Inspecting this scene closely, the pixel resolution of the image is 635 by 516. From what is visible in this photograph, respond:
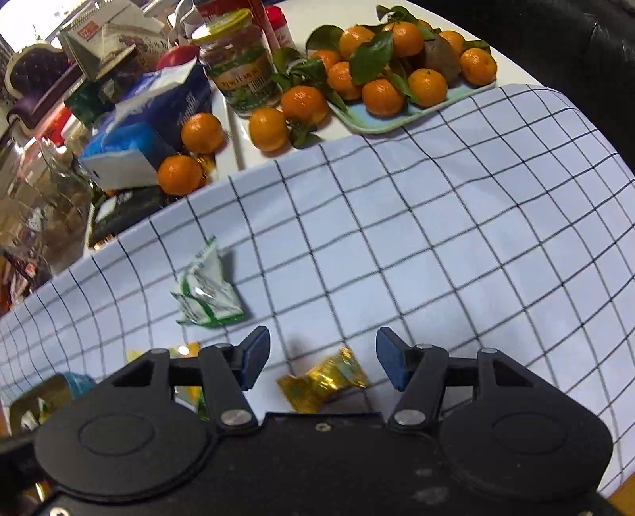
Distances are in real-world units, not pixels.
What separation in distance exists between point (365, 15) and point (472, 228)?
17.77 inches

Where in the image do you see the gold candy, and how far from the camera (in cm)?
(324, 379), 17.5 cm

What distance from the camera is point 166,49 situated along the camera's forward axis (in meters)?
0.382

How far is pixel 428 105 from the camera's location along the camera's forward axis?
9.52 inches

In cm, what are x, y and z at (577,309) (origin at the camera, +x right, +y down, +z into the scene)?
(18.7, 3.5, 15.8)

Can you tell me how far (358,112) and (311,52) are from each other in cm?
9.7

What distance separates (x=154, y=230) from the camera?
0.236 metres

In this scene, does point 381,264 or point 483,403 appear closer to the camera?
point 483,403

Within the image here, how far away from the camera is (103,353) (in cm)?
23.7

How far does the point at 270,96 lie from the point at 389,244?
21.9cm

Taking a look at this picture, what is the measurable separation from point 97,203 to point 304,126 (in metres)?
0.277

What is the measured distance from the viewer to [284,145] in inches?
10.93

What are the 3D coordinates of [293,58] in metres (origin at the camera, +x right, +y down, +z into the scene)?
(-0.035, -0.223, 0.269)

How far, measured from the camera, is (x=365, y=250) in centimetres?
21.5

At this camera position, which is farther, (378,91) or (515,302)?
(378,91)

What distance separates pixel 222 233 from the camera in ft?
0.807

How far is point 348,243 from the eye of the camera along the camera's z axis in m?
0.221

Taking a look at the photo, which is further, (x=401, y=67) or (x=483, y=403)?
(x=401, y=67)
